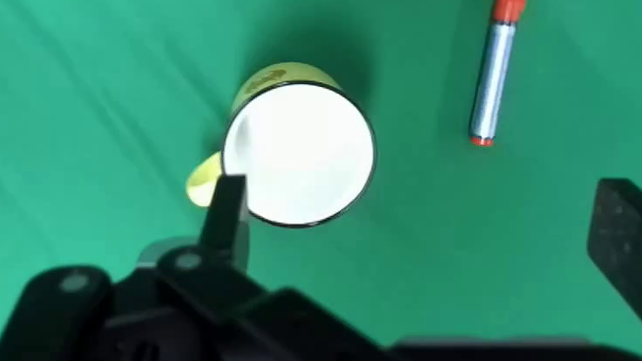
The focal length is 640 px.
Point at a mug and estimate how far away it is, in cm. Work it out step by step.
Pixel: (298, 138)
Opposite edges: (257, 217), (335, 82)
Span in pixels = √((335 − 257)² + (217 − 82)²) = 156 px
True span ≈ 9.9 cm
Depth = focal length × true span / span in pixels = 640 × 9.9 / 156 = 40.6 cm
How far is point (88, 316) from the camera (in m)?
0.100
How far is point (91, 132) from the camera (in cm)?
46.3
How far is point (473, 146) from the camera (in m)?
0.494
